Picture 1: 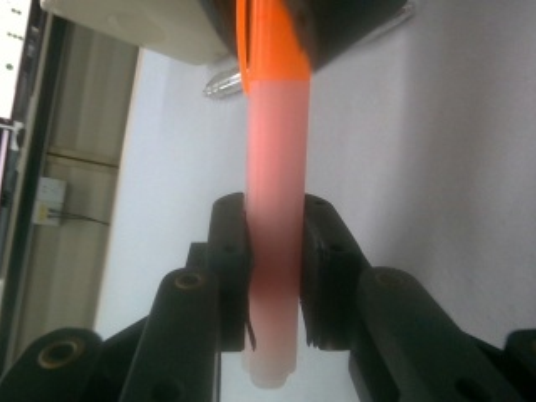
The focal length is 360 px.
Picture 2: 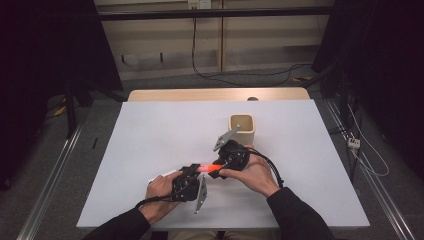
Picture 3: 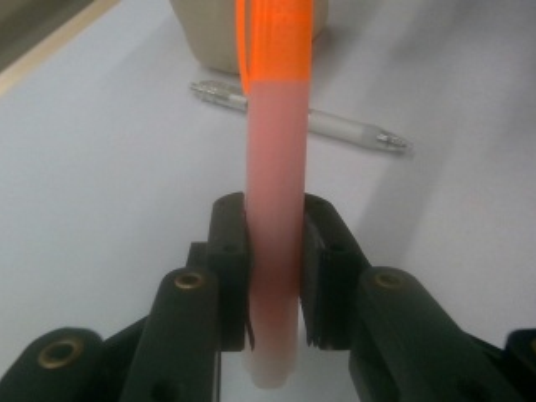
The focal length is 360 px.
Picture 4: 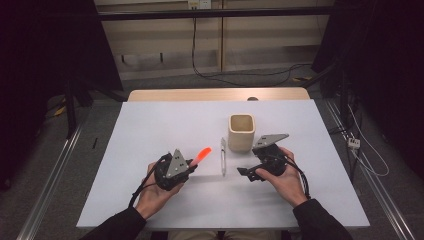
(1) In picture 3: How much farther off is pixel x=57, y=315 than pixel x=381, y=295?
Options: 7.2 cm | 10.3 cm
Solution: 10.3 cm
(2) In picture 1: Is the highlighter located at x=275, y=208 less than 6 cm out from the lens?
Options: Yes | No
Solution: No
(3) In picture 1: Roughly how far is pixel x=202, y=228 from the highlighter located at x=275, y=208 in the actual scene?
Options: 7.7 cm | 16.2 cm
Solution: 16.2 cm
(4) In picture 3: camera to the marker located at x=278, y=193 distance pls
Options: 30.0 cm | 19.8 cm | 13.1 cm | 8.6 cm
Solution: 8.6 cm
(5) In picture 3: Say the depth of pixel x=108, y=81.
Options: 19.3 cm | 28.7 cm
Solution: 28.7 cm
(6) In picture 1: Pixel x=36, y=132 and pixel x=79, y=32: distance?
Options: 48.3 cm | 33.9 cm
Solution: 48.3 cm
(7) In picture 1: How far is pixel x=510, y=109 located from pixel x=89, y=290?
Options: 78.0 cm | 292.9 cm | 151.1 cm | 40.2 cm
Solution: 151.1 cm
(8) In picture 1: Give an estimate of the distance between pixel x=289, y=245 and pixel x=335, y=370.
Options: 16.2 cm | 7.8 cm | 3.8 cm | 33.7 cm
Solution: 7.8 cm
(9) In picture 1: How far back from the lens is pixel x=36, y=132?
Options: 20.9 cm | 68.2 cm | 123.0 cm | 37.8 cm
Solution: 123.0 cm
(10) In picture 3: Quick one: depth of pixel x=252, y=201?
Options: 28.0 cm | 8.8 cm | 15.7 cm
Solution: 8.8 cm
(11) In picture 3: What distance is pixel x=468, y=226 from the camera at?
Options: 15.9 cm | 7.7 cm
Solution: 15.9 cm
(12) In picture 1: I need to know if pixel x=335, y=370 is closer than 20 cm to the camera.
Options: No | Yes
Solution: Yes
